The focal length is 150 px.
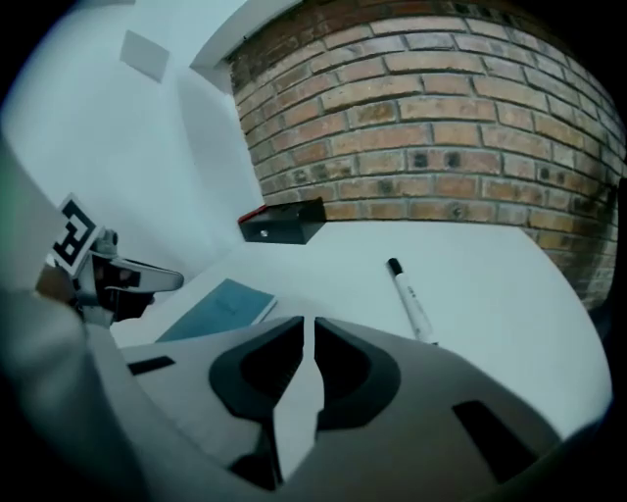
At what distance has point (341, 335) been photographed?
76mm

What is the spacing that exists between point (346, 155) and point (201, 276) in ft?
1.60

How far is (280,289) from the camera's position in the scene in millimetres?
235

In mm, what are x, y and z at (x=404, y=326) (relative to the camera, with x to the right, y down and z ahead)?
(99, 86, 134)

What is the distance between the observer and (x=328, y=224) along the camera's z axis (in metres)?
0.44

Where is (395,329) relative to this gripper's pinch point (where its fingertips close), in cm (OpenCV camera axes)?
(9.5, 3.5, 2.8)

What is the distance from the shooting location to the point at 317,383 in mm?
107

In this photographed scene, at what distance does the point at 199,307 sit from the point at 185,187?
0.33 m

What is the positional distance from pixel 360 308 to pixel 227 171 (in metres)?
0.52

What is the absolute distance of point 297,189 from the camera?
44.8cm

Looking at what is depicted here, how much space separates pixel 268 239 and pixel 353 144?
0.33m

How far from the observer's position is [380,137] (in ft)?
0.91

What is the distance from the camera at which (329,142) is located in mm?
335

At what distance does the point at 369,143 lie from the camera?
296 millimetres

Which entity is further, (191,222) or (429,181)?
(191,222)

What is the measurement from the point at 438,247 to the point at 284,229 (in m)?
0.33

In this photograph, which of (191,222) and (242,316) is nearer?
(242,316)

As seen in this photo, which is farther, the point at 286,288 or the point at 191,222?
the point at 191,222

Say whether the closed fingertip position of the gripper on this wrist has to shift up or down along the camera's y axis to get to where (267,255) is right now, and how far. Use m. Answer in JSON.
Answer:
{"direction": "up", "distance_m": 0.033}

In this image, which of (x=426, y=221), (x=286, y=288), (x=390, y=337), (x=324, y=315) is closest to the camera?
(x=390, y=337)

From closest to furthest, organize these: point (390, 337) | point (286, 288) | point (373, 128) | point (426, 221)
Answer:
point (390, 337) < point (286, 288) < point (373, 128) < point (426, 221)

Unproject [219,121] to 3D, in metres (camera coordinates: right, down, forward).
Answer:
(-0.303, -0.412, 0.348)

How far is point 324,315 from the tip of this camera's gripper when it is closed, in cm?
7.7

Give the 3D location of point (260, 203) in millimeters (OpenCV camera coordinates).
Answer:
(-198, -165, 528)

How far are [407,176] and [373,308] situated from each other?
1.019 feet

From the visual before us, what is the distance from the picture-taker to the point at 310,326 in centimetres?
16.5

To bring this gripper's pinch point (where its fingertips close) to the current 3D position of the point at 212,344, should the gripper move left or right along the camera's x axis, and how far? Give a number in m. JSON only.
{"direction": "left", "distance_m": 0.038}
